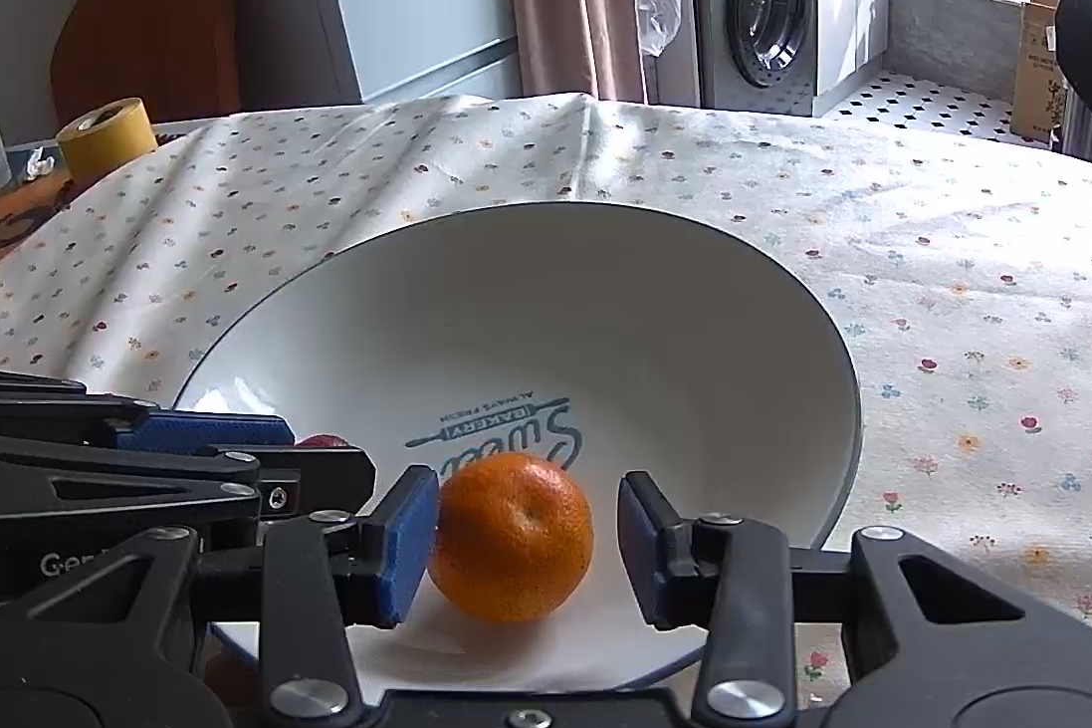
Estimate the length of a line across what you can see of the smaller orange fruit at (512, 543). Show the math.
Real size ~ 4.2 cm
Opposite edges: (501, 622), (526, 454)
Apparent size = sqrt((526 - 501)**2 + (622 - 454)**2) = 170 px
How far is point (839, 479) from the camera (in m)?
0.16
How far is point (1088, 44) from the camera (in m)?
0.79
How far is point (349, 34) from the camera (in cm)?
98.4
